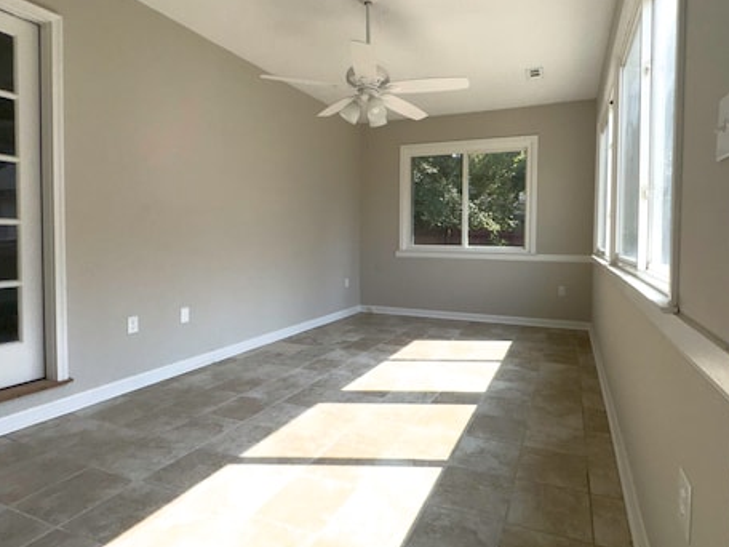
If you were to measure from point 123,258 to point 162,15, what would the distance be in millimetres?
1752

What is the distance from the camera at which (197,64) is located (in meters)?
3.34

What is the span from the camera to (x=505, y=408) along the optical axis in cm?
253

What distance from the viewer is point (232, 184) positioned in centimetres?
375

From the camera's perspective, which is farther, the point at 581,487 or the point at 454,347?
the point at 454,347

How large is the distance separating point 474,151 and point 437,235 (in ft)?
3.84

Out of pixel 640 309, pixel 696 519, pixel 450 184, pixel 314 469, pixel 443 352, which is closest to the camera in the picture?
pixel 696 519

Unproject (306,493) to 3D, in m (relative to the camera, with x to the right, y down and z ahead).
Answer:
(-0.22, 0.91, 1.83)

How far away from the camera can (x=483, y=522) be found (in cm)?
157

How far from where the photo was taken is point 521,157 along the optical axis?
467 centimetres

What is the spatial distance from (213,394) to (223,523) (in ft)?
4.59

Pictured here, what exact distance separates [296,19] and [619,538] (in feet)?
11.4

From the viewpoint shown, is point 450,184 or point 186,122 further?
point 450,184

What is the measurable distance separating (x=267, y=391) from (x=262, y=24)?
265 centimetres

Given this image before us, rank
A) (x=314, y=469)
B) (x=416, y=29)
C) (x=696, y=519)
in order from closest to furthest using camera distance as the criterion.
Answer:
(x=696, y=519), (x=314, y=469), (x=416, y=29)

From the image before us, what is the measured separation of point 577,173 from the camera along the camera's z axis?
4319mm

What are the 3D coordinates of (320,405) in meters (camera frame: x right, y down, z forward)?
(-0.25, 0.82, 2.72)

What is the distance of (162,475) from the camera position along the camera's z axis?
2024 millimetres

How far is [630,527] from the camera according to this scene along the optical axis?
1.47 meters

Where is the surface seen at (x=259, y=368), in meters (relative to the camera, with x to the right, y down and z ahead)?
(-0.80, 0.75, 3.49)

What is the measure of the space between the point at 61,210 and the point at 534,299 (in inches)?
171

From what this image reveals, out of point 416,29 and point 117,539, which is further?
point 416,29

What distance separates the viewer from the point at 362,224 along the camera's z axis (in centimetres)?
562
